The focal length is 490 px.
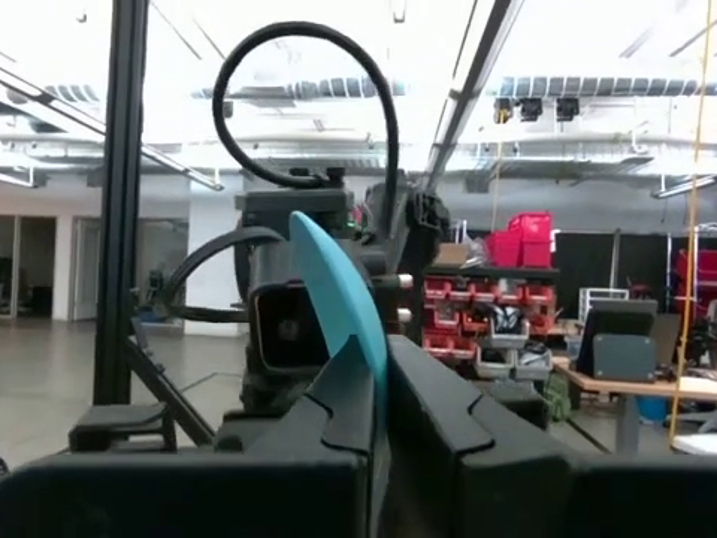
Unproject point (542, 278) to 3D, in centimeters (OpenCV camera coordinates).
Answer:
(81.8, 4.4, 219.9)

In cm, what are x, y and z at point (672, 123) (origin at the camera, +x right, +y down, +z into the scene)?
(257.9, -120.0, 410.0)

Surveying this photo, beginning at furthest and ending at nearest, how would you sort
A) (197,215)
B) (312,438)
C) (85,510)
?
(197,215) → (312,438) → (85,510)

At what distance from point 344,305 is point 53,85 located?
193.59 inches

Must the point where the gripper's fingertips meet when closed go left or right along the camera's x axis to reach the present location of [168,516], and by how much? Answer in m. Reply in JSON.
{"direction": "left", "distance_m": 0.018}

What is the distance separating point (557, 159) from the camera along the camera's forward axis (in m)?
4.361

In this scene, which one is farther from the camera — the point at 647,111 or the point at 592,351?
the point at 647,111

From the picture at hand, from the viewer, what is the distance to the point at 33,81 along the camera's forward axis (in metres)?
3.811

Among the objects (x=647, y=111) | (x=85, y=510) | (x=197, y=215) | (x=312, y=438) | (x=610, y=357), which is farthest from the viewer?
(x=197, y=215)

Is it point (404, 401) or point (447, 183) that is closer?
point (404, 401)

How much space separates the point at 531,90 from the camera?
3718 millimetres

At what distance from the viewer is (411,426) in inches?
3.04

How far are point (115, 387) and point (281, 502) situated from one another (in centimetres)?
62.1

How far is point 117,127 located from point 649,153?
4809 millimetres

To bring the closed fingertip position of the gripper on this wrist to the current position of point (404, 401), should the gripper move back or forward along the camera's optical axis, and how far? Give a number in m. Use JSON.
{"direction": "back", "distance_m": 0.029}

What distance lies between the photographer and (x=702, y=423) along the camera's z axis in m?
1.829

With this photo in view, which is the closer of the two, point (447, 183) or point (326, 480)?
point (326, 480)

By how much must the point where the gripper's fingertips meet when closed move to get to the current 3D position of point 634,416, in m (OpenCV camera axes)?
(1.294, 0.678, 2.232)

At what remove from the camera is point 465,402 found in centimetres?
7.2

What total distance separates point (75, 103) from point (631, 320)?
4.438 m

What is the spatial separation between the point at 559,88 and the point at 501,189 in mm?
977

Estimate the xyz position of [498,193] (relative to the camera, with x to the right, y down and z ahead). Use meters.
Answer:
(1.238, -0.675, 4.389)

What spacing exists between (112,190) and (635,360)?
2.068 metres

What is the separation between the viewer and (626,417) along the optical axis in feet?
7.730

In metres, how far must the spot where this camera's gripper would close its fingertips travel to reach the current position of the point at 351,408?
0.040

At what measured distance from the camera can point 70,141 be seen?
445.4 cm

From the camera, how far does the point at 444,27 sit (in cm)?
347.6
